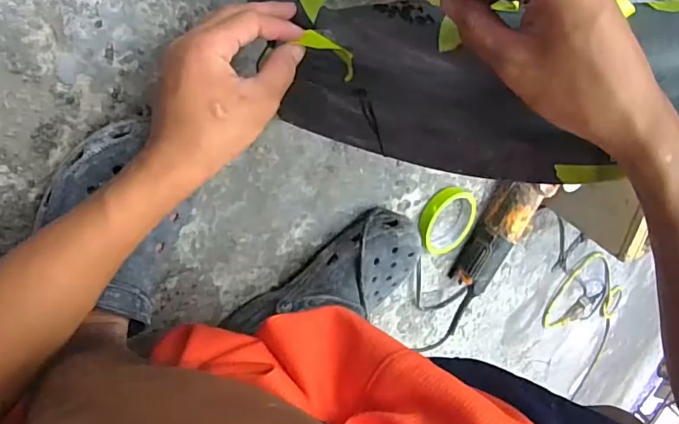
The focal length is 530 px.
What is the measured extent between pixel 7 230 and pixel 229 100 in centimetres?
21.9

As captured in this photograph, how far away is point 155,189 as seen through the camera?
305 mm

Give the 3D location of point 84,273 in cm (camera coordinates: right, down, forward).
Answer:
(-15.1, 3.6, 29.1)

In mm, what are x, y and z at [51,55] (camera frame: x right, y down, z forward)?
(-200, -118, 331)

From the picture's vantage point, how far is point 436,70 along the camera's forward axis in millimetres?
330

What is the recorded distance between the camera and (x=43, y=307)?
0.888 feet

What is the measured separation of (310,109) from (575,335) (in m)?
1.23

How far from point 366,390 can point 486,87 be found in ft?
0.67

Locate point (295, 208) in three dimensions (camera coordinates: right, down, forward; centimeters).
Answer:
(-4.5, -0.3, 54.2)

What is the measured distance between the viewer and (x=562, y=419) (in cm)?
30.1

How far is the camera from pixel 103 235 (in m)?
0.29

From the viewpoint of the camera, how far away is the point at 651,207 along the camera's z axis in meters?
0.24

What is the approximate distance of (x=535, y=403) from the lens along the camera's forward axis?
1.056ft

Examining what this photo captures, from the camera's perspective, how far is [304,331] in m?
0.38

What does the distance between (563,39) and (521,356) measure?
42.15 inches

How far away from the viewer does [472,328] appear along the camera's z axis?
0.91 m
